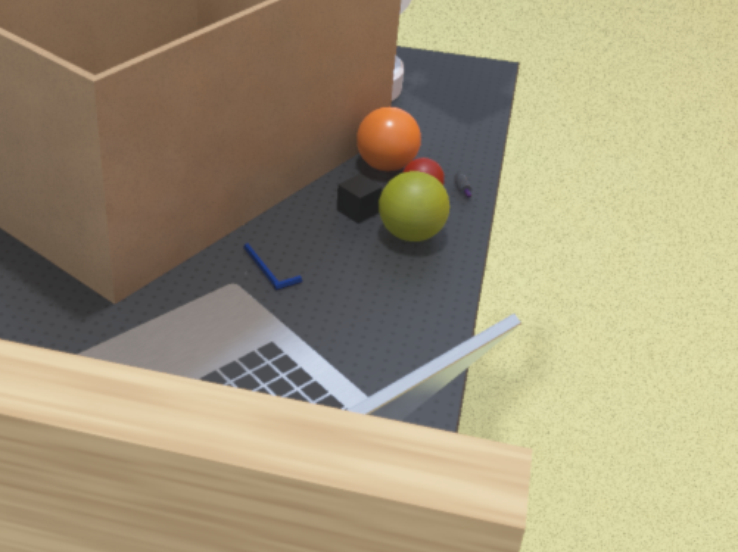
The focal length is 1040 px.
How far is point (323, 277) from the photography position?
3.123 ft

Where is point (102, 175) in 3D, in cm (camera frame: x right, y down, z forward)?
(-21.4, -8.0, 81.6)

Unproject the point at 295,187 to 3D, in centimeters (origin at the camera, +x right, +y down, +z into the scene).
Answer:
(-7.5, -9.0, 105.3)

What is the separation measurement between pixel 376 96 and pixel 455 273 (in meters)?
0.240

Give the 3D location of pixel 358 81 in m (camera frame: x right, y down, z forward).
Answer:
(-0.010, -0.200, 1.062)

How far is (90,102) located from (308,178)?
1.070 ft

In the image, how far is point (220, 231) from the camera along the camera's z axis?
3.217 ft

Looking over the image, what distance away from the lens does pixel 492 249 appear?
90.97 inches

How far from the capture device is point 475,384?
197.3cm

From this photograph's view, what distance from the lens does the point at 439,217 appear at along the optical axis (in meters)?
0.972

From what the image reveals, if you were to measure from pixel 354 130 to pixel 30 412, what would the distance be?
91.2cm

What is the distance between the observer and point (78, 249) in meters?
0.896

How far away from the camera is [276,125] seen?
3.210ft

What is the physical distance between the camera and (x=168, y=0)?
120.1cm

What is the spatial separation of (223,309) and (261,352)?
64mm

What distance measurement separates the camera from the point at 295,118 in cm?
99.9
